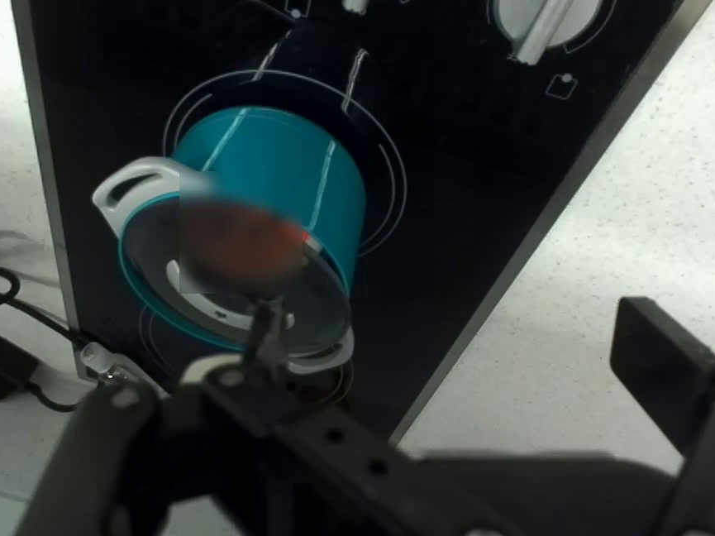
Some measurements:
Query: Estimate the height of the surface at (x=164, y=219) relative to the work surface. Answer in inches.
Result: 3.4
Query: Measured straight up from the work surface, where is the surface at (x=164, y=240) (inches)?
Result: 3.4
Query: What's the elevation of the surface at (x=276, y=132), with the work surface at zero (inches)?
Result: 1.2
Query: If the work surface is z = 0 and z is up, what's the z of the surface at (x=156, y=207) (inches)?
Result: 3.4
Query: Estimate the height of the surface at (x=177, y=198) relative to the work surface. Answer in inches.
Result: 3.4
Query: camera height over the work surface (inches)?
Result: 10.2
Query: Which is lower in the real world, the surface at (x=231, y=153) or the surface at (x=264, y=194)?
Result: surface at (x=231, y=153)
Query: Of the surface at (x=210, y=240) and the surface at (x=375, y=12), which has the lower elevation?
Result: surface at (x=375, y=12)
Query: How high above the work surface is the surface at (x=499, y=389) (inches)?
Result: 0.0
